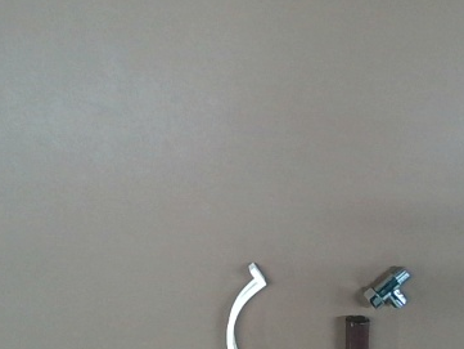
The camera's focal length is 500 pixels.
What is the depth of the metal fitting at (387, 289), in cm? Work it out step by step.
Real size ≈ 4.0 cm
Opposite edges: (387, 271), (387, 303)
Apparent size = 303 - 271 = 32 px
Distance from the camera = focal length · real size / apparent size = 500 · 4.0 / 32 = 62.5 cm
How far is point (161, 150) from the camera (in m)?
0.60
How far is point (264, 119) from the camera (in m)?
0.60
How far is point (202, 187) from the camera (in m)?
0.60
